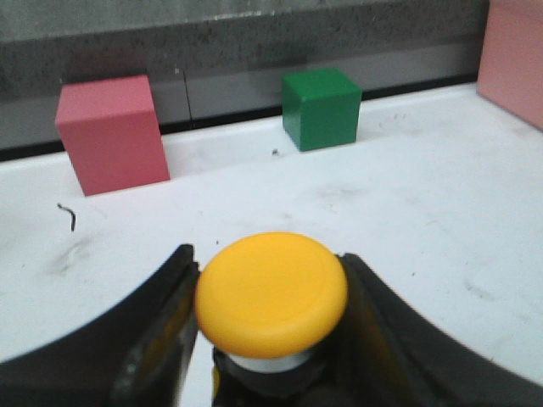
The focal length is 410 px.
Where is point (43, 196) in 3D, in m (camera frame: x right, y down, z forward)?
(-0.160, 0.008, 0.294)

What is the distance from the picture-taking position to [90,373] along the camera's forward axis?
6.1cm

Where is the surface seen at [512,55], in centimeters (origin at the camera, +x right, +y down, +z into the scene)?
(19.9, -10.7, 34.9)

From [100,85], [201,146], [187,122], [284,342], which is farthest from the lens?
[187,122]

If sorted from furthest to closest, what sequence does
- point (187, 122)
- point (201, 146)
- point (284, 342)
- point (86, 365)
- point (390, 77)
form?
point (390, 77) → point (187, 122) → point (201, 146) → point (284, 342) → point (86, 365)

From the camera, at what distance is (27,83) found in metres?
0.305

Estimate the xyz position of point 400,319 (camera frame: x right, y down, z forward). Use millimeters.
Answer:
(26, 27, 84)

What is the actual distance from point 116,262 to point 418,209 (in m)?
0.189

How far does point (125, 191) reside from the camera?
29.6cm

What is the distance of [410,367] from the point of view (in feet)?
0.234

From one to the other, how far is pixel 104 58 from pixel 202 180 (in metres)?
0.115

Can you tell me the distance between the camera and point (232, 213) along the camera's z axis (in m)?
0.274

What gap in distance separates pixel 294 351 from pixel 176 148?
0.272 m

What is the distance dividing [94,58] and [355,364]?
29.0 centimetres

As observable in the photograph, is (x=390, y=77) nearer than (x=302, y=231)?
No

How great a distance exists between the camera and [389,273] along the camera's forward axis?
0.753ft

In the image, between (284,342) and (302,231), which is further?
(302,231)

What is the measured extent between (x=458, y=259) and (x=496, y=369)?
0.596ft

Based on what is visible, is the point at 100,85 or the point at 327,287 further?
the point at 100,85

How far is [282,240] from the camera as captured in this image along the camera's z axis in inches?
4.43

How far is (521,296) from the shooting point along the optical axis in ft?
0.705

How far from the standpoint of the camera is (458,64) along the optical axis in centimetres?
41.5

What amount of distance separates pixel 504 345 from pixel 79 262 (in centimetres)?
22.5
